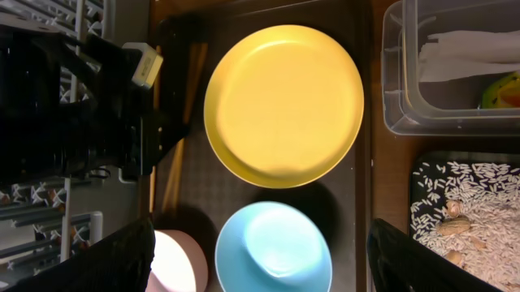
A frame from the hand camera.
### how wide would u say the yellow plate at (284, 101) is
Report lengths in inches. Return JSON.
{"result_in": 7.2}

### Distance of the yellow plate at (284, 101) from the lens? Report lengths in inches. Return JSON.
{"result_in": 12.2}

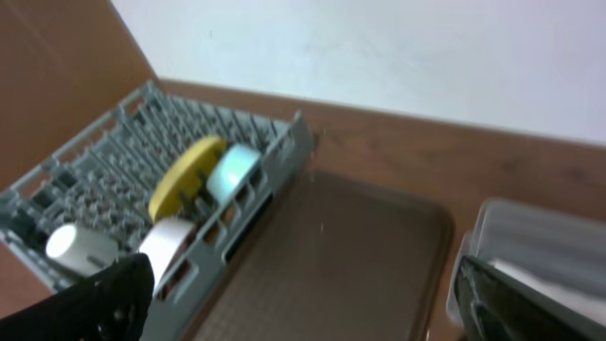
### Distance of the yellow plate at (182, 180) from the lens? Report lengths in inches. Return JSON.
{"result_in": 18.4}

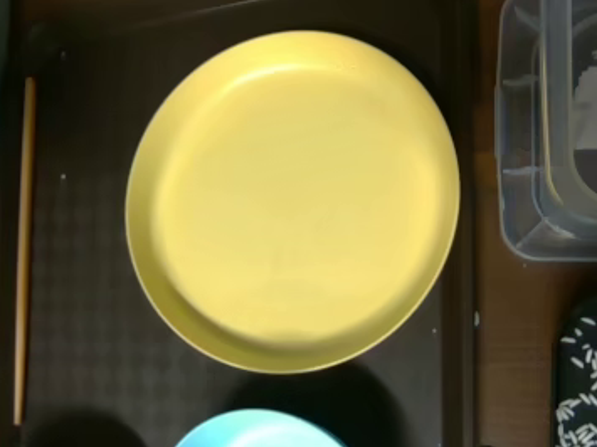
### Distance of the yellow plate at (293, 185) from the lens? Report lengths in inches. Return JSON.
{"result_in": 12.1}

